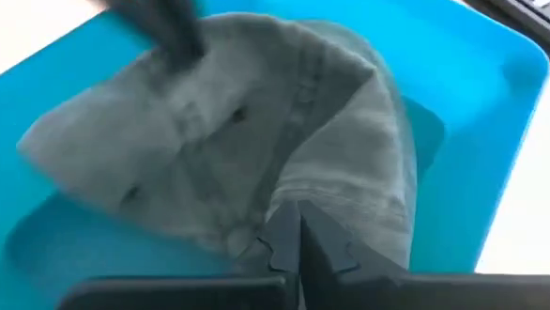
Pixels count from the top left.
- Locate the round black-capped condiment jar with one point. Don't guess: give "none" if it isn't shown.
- none
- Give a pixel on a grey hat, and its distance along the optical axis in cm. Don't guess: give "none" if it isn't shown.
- (252, 131), 16.6 centimetres
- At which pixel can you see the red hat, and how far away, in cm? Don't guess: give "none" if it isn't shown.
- none
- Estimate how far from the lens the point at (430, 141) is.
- 20.6 centimetres
